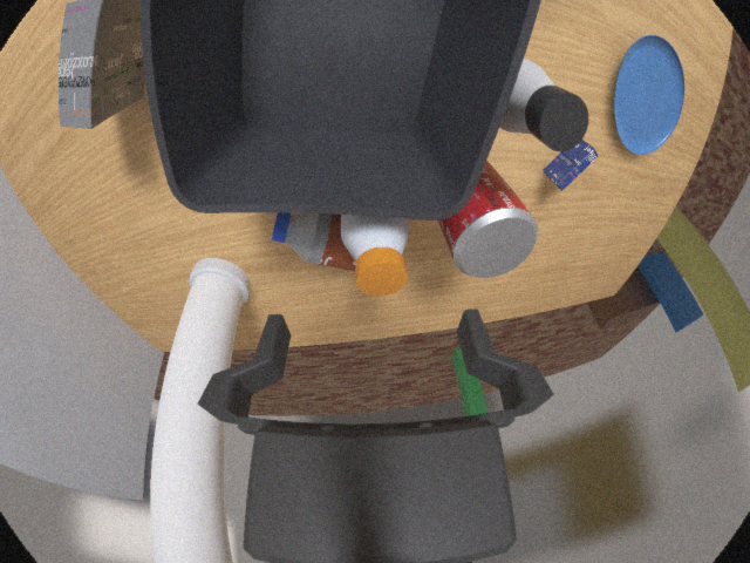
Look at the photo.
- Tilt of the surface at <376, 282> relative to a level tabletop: 0 degrees
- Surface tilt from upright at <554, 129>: 90 degrees
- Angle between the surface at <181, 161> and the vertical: 0 degrees
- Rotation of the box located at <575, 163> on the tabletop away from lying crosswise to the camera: 56 degrees
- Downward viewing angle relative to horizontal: 39 degrees
